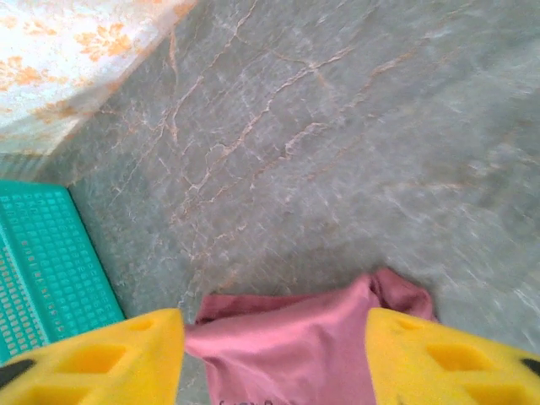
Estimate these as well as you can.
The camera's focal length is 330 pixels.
If I'm the end effector, what's the offset to the t-shirt @ (296, 337) from my fingertips in m? -> The t-shirt @ (296, 337) is 0.018 m right, 0.136 m down and 0.116 m forward.
How far apart are the fingertips and the basket @ (46, 271) in m? -> The basket @ (46, 271) is 0.426 m away.
